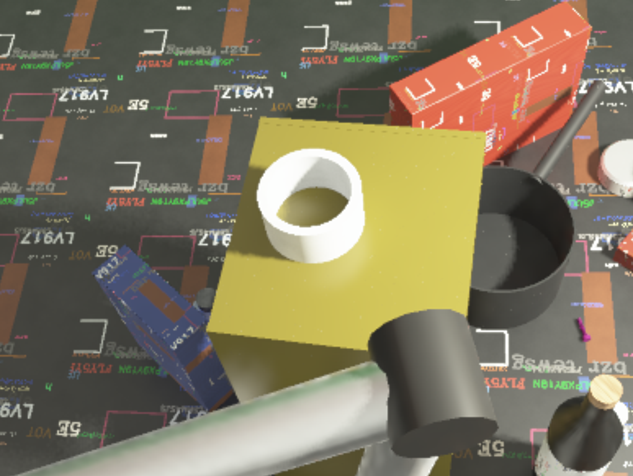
[request] Which is further off, the bottle at (579, 444) or pixel (216, 403)?
[reply] Pixel (216, 403), by depth.
[request] What's the camera depth reading for the box at (166, 326) in centimetres?
[reply] 105.4 centimeters or so.
[request] Is it the case that pixel (334, 458) lies farther from the camera than pixel (507, 220)?
[reply] No.
[request] what's the real distance pixel (517, 143) to the bottle at (579, 444)
Give it in centimetres.
[reply] 57.7 centimeters or so.
